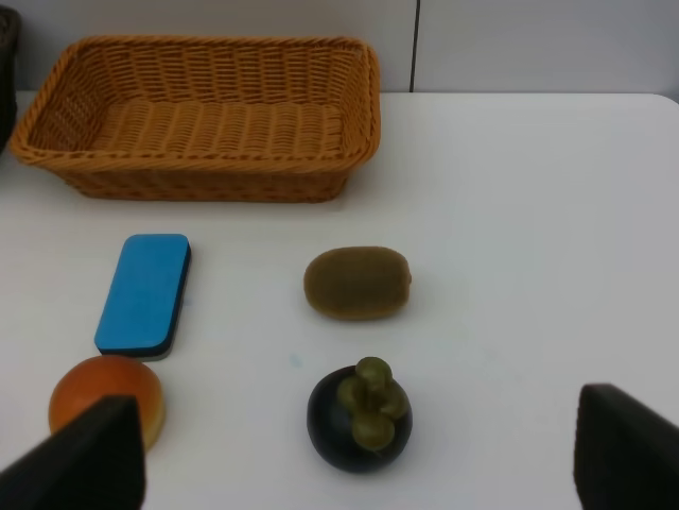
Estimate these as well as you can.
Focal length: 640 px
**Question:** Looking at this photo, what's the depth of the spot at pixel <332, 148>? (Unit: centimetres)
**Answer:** 60.7 centimetres.

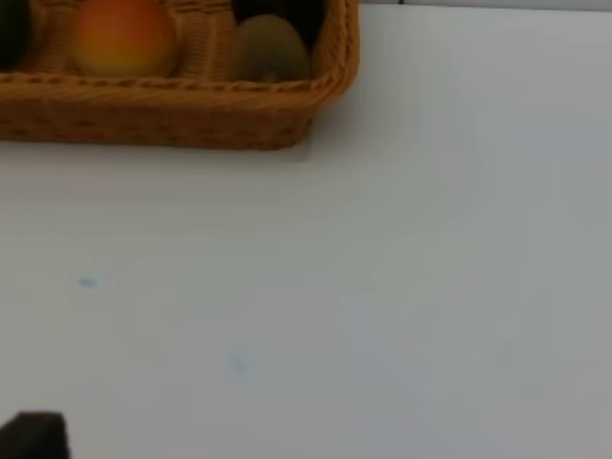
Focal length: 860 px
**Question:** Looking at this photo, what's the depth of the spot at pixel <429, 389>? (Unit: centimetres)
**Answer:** 40.0 centimetres.

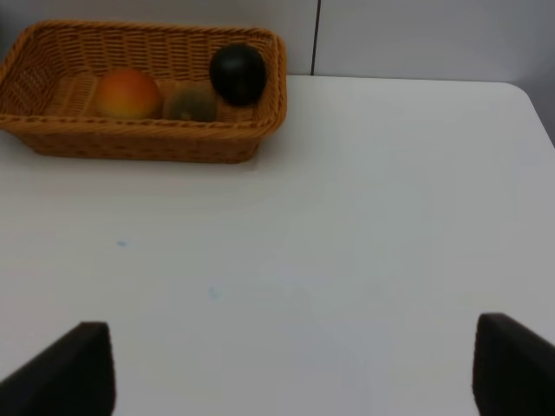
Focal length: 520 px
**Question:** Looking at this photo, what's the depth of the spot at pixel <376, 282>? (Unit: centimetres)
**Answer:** 41.9 centimetres.

